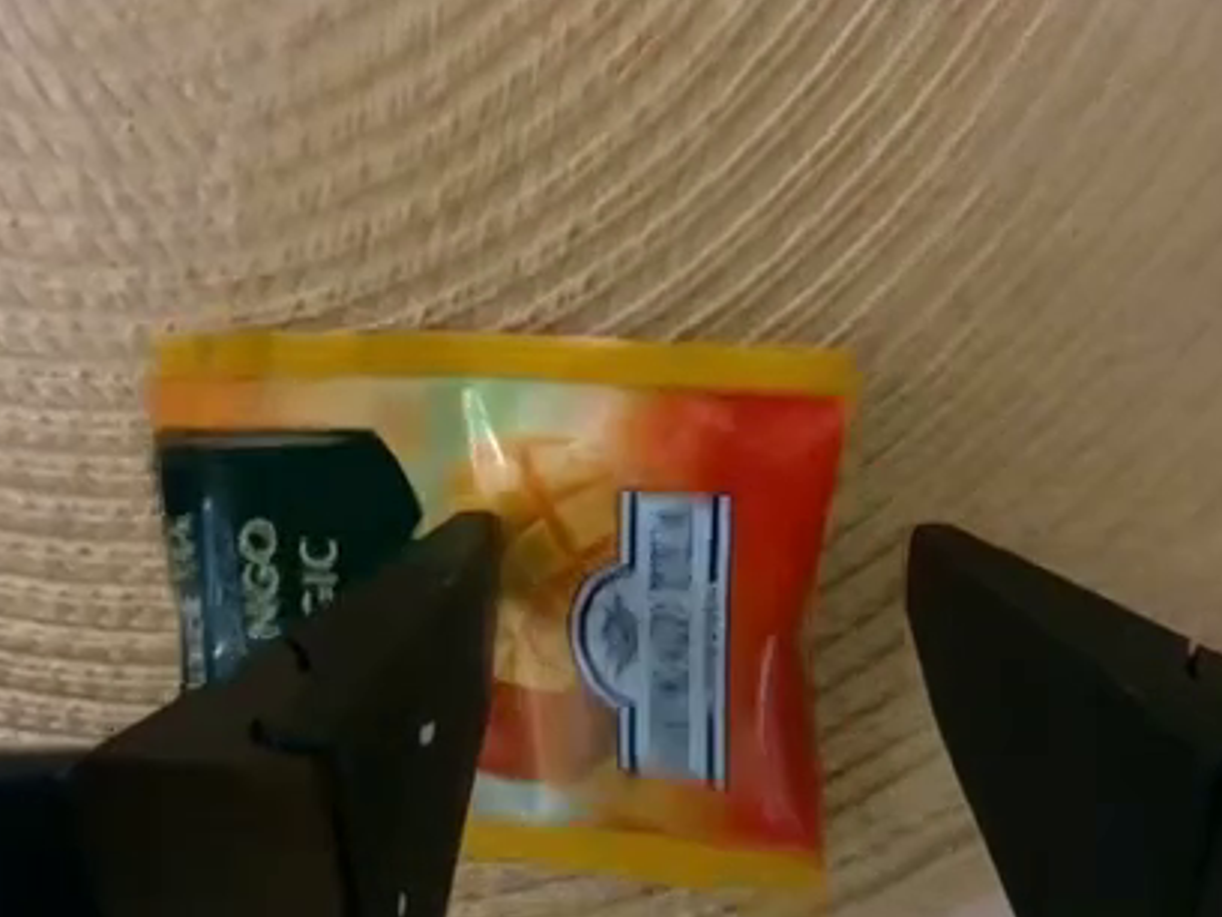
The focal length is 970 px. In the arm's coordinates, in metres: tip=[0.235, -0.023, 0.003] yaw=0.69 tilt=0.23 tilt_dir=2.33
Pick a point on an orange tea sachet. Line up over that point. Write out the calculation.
Orange tea sachet: at (528, 579)
Spot straight below the gripper: (713, 558)
Gap right in the picture ≈ -0.021 m
Gap up in the picture ≈ -0.003 m
Picture right, in the arm's axes = (cos(yaw), sin(yaw)) = (cos(0.69), sin(0.69)) = (0.771, 0.637)
Picture up, in the arm's axes = (-sin(yaw), cos(yaw)) = (-0.637, 0.771)
Move = gap right × picture right + gap up × picture up = -0.021 × (0.771, 0.637) + (-0.003) × (-0.637, 0.771) = (-0.014, -0.016) m
Target = tip + move = (0.235, -0.023) + (-0.014, -0.016) = (0.221, -0.039) m
Distance to move = √((-0.014)² + (-0.016)²) = 0.021 m
Lined up to begin with (within 0.02 m)? 0.021 ≥ 0.02, so no
